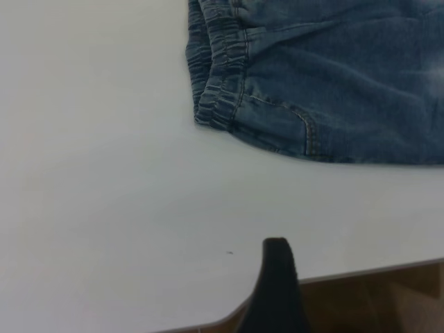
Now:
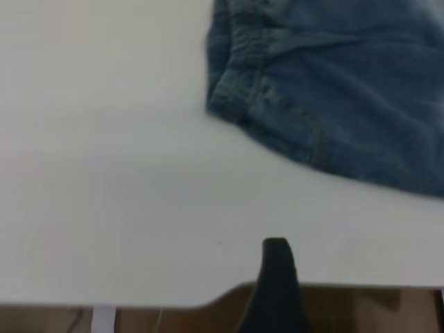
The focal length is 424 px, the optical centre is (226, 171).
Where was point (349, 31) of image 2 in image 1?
[323, 18]
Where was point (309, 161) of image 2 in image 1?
[306, 153]
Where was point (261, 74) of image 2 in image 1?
[243, 76]
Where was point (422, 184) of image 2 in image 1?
[423, 156]
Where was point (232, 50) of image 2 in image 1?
[213, 58]
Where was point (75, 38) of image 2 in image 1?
[62, 74]
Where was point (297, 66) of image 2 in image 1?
[277, 61]
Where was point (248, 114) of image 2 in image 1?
[237, 117]
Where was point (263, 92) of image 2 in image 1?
[248, 94]
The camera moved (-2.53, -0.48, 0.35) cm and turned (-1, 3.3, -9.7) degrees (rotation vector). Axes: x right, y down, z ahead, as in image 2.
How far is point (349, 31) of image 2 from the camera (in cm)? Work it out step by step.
Same point in image 1: (323, 18)
Lens distortion: small
Without the rotation = (323, 18) rotated by (1, -3.3, 9.7) degrees = (323, 28)
Parallax in x = 323 - 349 = -26 px
Pixels from centre = 323 - 226 = 97 px
Depth = (focal length * move right - pixels from centre * move ahead) / parallax = (424 * (-2.53) - 97 * 0.35) / (-26) = (-1072.72 - 33.95) / (-26) = -1106.67 / (-26) = 42.6 cm
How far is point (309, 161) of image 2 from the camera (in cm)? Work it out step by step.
Same point in image 1: (306, 153)
Lens distortion: small
Without the rotation = (306, 153) rotated by (1, -3.3, 9.7) degrees = (284, 157)
Parallax in x = 284 - 309 = -25 px
Pixels from centre = 284 - 226 = 58 px
Depth = (focal length * move right - pixels from centre * move ahead) / parallax = (424 * (-2.53) - 58 * 0.35) / (-25) = (-1072.72 - 20.3) / (-25) = -1093.02 / (-25) = 43.7 cm
